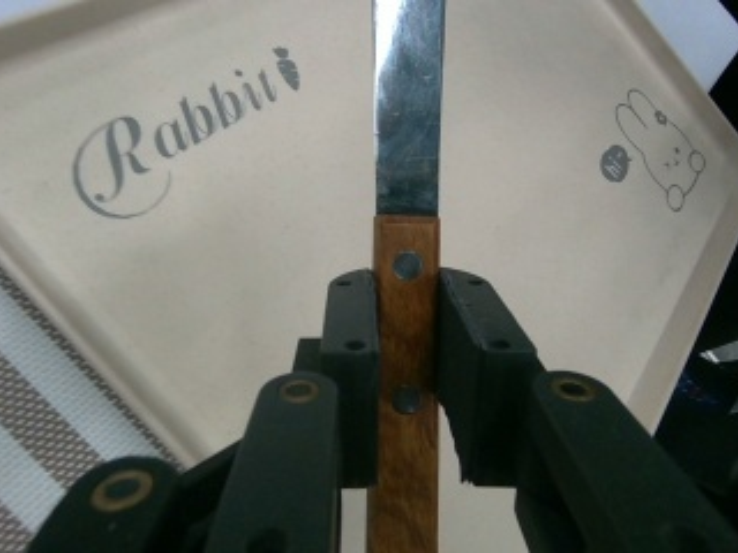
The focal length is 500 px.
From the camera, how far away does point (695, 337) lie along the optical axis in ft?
0.818

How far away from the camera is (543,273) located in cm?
23.7

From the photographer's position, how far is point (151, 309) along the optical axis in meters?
0.155

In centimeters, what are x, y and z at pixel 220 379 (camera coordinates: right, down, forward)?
(-4.7, 3.3, 15.8)

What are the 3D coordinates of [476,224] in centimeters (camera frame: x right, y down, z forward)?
(4.8, -2.3, 22.7)

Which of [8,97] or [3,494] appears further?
[8,97]

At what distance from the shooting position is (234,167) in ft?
0.596

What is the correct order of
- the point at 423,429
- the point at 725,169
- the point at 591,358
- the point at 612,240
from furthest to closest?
the point at 725,169 > the point at 612,240 > the point at 591,358 > the point at 423,429

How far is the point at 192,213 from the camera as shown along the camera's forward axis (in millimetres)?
170

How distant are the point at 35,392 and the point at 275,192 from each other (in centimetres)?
9.9

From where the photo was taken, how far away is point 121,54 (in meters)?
0.175

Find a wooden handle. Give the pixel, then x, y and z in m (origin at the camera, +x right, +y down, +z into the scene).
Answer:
(404,335), at (0.007, 0.011, 0.095)

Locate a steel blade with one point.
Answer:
[407,104]

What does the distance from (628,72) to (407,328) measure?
1.042ft

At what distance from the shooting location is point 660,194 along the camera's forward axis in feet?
0.987

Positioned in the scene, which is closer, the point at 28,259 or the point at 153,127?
the point at 28,259

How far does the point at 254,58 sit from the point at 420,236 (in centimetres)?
14.5

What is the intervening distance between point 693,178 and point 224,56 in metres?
0.296

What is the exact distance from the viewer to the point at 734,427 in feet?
0.929
